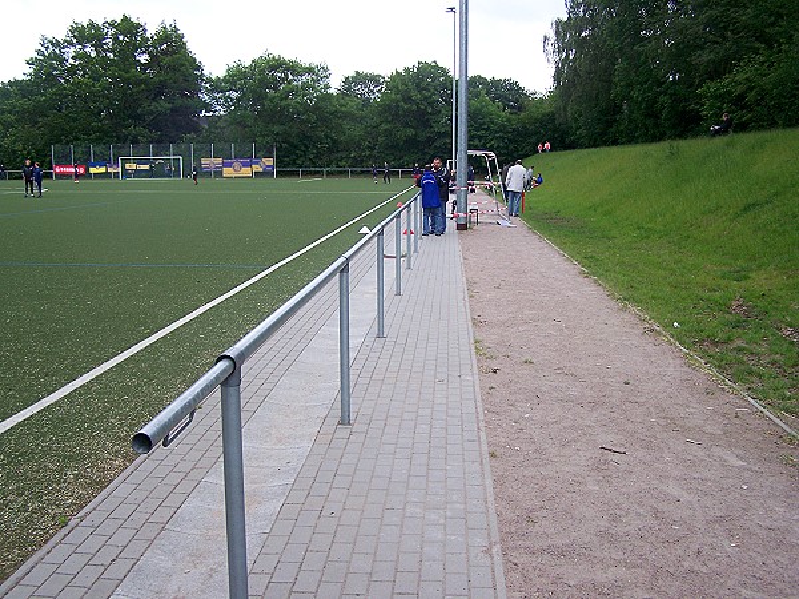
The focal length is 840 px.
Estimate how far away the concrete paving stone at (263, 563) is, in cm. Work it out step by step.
Endpoints: (252, 564), (277, 564)
Physical span ≈ 10.8 cm
Apparent span = 277 − 252 = 25 px
Distance from the camera = focal length × physical span ÷ apparent span = 840 × 10.8 ÷ 25 = 362.9 cm
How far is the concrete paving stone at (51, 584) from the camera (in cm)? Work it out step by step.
Endpoints: (34, 595), (68, 576)
Physical span ≈ 15.9 cm
Apparent span = √((68 − 34)² + (595 − 576)²) = 39 px
Distance from the camera = focal length × physical span ÷ apparent span = 840 × 15.9 ÷ 39 = 342.5 cm
